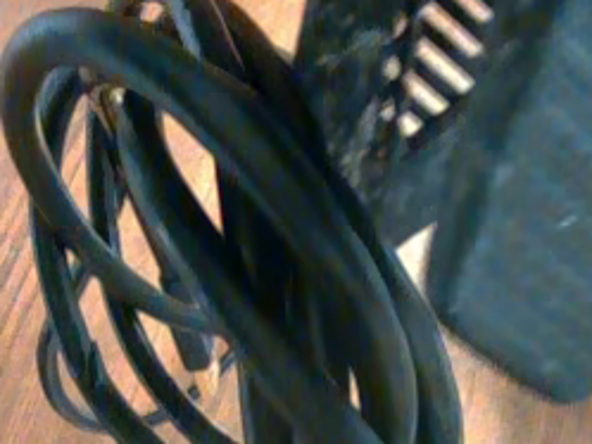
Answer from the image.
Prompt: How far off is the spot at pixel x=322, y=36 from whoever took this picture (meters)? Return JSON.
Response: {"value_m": 0.094}

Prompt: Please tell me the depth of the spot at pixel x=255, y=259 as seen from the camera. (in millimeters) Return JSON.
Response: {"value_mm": 80}

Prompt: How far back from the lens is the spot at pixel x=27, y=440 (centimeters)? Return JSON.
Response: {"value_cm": 37.9}

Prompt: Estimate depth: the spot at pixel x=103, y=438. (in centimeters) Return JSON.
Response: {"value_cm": 37.6}

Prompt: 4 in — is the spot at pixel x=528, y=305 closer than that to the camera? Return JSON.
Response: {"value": true}

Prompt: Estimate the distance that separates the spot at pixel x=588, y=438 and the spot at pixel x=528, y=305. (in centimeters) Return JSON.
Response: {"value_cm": 35.0}

